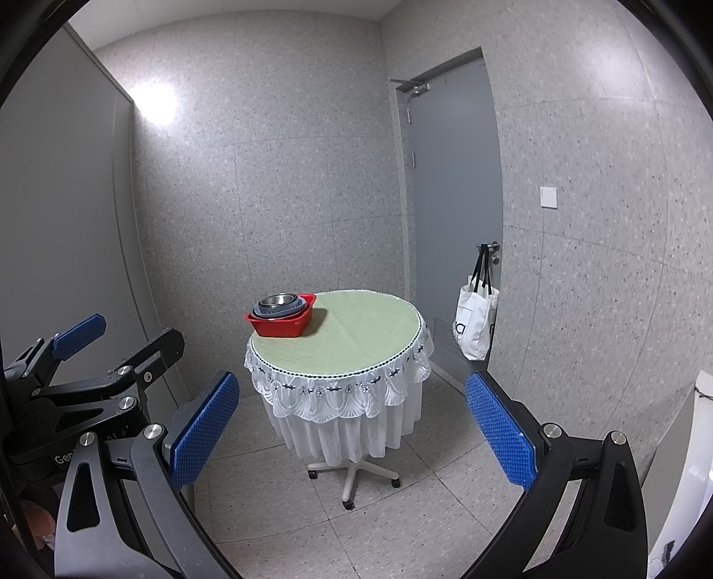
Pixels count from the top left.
**what is distance of the point at x=347, y=270 to the camera
Measure in m.**
1.84

**the camera and the point at x=394, y=76 less than 2.8m apart? (yes/no)**
Yes.

**Which sits closer to the camera, the point at x=467, y=95 or the point at x=218, y=199, in this frame?**
point at x=467, y=95

**Estimate depth: the point at x=335, y=263. Measure in m.**
1.79

**How distant is the point at x=347, y=270 from the point at x=394, y=76, in m?**
1.47

**Report the depth value at the point at x=290, y=141. Measure in m.**
1.42

**Depth to the point at x=182, y=128, please. Measure in m.**
1.11

